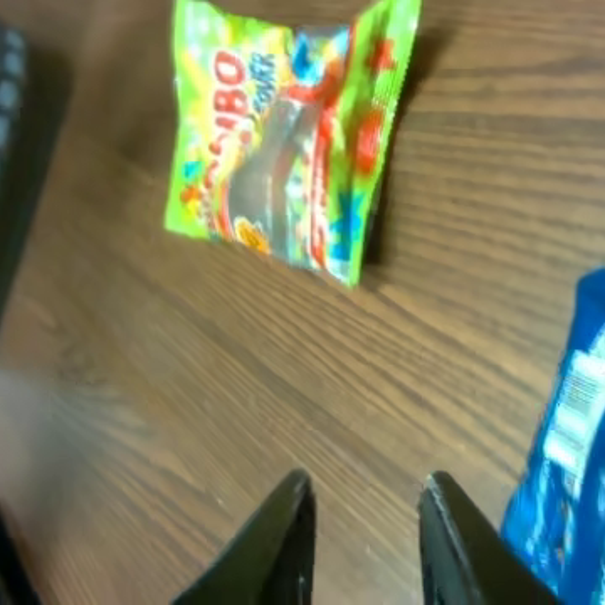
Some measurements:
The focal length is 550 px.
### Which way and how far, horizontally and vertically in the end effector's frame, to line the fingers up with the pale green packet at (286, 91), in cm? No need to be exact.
Move the gripper 4 cm left and 5 cm up.

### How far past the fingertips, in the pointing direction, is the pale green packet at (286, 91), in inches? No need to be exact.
8 in.

